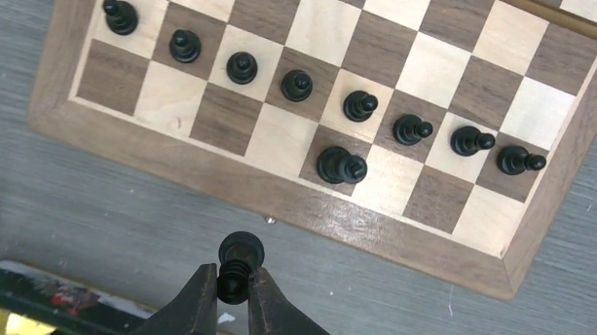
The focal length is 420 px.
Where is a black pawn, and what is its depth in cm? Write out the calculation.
Position in the image: (472, 141)
Edges: (452, 146), (489, 133)
Size in the image = √((489 - 452)² + (146 - 133)²) = 39 px
Physical size ≈ 2.0 cm
Depth = focal length · physical size / size in the image = 420 · 2.0 / 39 = 21.5 cm
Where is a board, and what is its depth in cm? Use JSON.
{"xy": [466, 63], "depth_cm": 21.4}
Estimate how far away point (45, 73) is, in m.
0.21
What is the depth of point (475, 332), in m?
0.27
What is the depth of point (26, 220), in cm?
25.2
